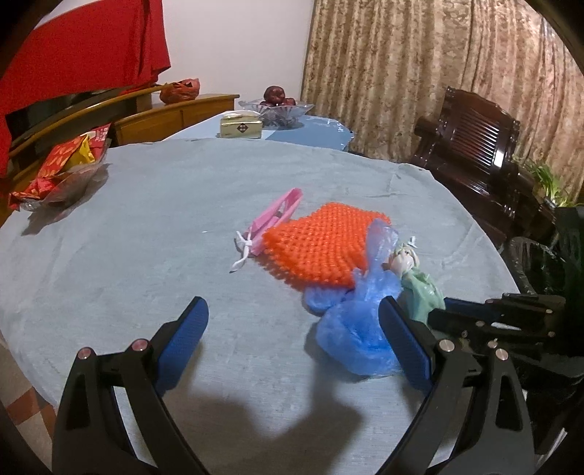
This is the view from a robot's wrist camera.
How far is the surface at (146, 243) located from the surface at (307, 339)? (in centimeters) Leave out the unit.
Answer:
21.8
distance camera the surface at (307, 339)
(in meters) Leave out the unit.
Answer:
0.172
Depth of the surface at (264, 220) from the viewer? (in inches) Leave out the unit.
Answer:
9.5
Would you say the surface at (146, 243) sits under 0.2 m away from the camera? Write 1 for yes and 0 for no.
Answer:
0
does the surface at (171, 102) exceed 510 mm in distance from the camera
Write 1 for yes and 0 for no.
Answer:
1
